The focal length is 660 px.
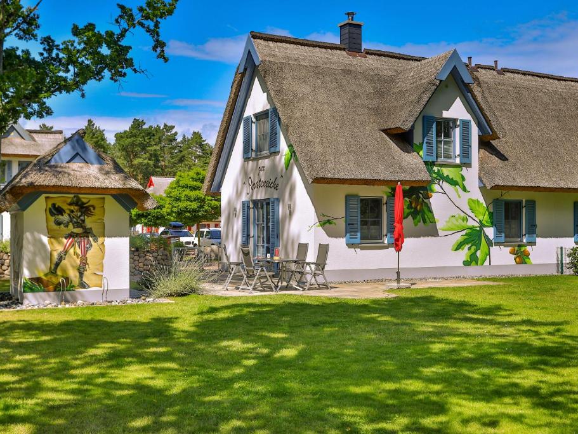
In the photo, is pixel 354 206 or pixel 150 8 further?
pixel 150 8

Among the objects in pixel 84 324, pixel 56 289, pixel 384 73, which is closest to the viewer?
pixel 84 324

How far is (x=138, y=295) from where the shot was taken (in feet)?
49.2

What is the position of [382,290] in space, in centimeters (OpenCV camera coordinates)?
(228, 178, 1601)

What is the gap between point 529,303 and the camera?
13260 mm

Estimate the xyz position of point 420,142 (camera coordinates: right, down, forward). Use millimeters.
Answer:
(3933, -2231, 19518)

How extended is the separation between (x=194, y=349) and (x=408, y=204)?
11548 mm

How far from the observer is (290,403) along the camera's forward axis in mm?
6200

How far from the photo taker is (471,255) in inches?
797

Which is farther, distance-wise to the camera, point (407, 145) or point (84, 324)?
point (407, 145)

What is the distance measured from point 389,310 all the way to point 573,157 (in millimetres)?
13292

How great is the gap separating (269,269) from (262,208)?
2.05m

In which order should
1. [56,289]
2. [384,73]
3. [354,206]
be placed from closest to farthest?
[56,289] → [354,206] → [384,73]

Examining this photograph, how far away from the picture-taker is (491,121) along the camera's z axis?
20.5 metres

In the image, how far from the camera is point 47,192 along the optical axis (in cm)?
1356

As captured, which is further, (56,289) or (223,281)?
(223,281)

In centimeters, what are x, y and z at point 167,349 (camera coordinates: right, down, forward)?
(-163, 176, 880)

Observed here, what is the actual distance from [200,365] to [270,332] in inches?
89.0

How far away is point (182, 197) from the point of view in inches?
1549

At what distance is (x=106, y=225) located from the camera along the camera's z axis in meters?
14.3

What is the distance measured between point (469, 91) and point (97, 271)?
12660 mm

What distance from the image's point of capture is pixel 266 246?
1995cm

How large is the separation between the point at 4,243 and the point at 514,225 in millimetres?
16704
